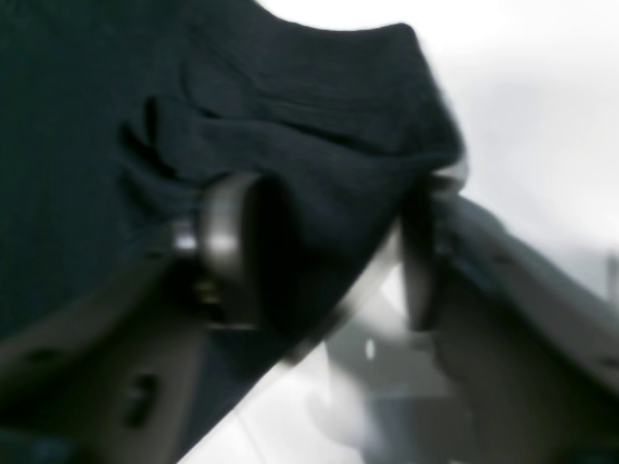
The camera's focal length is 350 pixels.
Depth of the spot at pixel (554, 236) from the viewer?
0.088m
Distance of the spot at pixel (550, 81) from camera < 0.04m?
No
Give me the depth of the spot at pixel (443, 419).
0.107m
